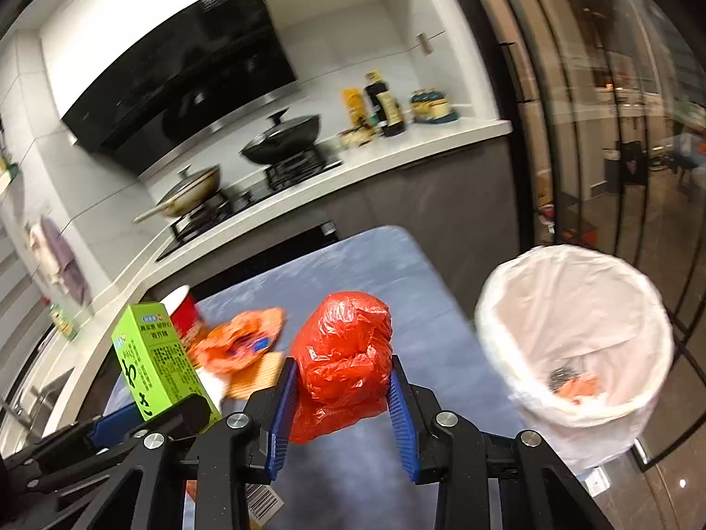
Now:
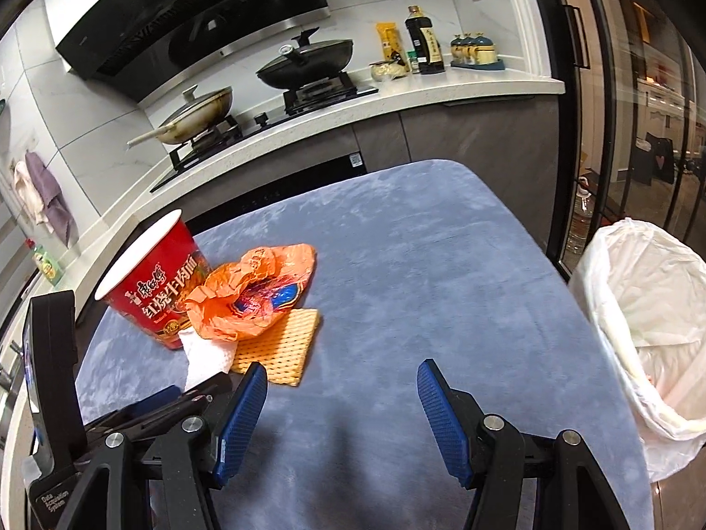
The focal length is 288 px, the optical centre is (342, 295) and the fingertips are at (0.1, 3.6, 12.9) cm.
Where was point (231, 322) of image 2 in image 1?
[226, 362]
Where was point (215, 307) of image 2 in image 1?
[215, 353]
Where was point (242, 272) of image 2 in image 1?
[232, 330]
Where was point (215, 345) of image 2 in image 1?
[216, 377]
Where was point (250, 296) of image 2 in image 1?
[238, 346]
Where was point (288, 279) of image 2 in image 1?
[264, 333]
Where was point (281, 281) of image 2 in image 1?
[260, 335]
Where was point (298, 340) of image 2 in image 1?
[270, 374]
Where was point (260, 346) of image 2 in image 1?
[245, 377]
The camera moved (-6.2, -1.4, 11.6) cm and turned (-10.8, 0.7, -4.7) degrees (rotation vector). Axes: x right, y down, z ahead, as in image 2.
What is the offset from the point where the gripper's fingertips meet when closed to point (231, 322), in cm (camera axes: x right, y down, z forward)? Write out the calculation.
Match in image 1: (226, 362)
Lens distortion: too large to triangulate
Depth by eye ≈ 21.6 cm
Right of the camera ≈ -8.8 cm
Down from the camera ≈ 2.2 cm
Offset = (right, down, depth) - fingertips = (-8.8, 2.2, 21.6) - (0.1, 3.6, 12.9) = (-8.9, -1.4, 8.7) cm
Between the fingers? no
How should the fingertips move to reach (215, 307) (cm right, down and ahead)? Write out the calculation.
Match in image 1: (215, 353)
Lens distortion: too large to triangulate
Depth by eye ≈ 22.3 cm
Right of the camera ≈ -10.5 cm
Down from the camera ≈ 1.0 cm
Offset = (right, down, depth) - fingertips = (-10.5, 1.0, 22.3) - (0.1, 3.6, 12.9) = (-10.6, -2.6, 9.4) cm
Between the fingers? no
